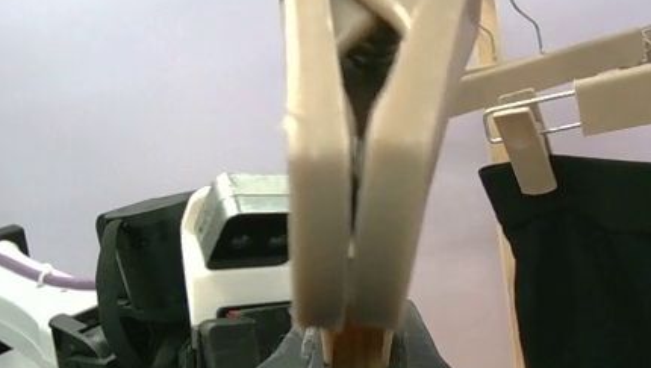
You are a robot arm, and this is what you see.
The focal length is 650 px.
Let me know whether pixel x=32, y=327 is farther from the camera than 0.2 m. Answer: yes
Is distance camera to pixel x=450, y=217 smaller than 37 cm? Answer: no
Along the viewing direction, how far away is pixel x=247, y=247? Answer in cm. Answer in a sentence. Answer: Pixel x=247, y=247 appears at a camera distance of 27.2 cm.
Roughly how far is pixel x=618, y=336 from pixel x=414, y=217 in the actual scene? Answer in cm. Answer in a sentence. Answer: Measured in 3D, the distance from pixel x=618, y=336 to pixel x=414, y=217 is 32.9 cm.
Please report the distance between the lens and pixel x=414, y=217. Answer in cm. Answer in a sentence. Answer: The distance between the lens and pixel x=414, y=217 is 6.7 cm.
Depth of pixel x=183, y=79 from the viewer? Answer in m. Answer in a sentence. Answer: Pixel x=183, y=79 has a depth from the camera of 0.774 m.
